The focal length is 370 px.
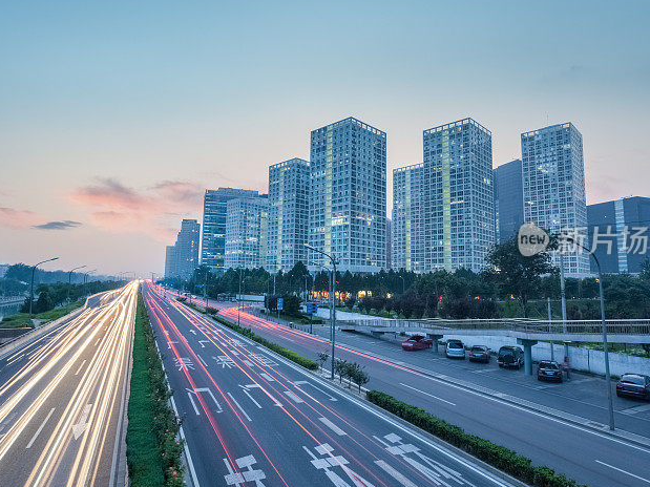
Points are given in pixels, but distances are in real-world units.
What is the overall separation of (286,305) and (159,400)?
200ft

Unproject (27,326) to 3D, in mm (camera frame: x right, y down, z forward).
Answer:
(-43775, 12515, 54662)

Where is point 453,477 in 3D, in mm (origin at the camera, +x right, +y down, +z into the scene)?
(5073, 9285, 14397)

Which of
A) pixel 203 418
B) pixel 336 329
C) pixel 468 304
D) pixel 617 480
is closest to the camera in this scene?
pixel 617 480

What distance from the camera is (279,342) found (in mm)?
49946

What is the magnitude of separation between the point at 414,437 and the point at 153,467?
12.0 m

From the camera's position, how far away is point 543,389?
28105 mm

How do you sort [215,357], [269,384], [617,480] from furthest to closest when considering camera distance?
[215,357] > [269,384] > [617,480]

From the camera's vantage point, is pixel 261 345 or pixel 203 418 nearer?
pixel 203 418

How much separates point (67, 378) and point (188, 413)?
49.6 feet

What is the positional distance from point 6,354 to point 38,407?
23.7 metres

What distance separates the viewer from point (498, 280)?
5417 centimetres

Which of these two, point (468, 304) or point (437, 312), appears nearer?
point (468, 304)

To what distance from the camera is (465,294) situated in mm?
74284

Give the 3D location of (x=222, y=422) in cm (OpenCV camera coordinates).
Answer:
(-568, 998, 2036)

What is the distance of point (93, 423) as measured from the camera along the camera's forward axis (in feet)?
66.8

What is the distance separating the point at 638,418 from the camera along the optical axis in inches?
857

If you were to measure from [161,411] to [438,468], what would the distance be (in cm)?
1285

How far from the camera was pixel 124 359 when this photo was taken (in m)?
37.3

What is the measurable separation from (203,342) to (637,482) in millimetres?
44398

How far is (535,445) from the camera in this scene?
17659 mm

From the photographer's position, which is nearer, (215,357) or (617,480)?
(617,480)

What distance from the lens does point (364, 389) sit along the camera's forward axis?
2705 centimetres
